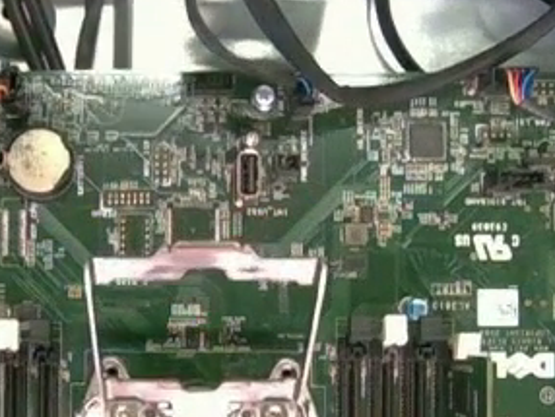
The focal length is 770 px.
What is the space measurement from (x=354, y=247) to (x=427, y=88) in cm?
5.4

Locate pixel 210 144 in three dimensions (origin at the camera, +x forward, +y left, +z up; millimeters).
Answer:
(252, 22, 20)

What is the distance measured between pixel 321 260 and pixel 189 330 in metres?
0.048

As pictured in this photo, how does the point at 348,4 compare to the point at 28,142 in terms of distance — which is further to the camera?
the point at 348,4

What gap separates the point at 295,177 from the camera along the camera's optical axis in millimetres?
254

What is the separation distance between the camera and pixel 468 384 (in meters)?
0.230

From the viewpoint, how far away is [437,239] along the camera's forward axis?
10.13 inches

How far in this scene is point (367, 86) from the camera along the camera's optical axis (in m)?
0.268

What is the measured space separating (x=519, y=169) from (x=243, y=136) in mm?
90

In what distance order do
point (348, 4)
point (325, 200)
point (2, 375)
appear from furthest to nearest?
1. point (348, 4)
2. point (325, 200)
3. point (2, 375)

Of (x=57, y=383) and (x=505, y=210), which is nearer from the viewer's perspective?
(x=57, y=383)

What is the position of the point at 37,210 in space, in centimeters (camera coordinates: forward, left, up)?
(24.2, 7.7, 0.0)

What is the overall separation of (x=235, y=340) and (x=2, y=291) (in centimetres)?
7.7

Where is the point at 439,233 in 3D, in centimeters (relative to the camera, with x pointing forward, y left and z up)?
(25.8, -5.1, -0.9)

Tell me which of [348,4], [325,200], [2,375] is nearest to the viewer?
[2,375]

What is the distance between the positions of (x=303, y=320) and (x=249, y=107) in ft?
0.234

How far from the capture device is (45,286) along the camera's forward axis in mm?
239

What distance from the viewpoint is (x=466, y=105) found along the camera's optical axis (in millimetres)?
265

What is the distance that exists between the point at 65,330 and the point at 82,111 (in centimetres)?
7.1

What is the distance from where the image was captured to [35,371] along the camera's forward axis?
0.233 meters

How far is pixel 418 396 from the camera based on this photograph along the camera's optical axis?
0.808 ft

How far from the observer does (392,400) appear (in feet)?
0.807
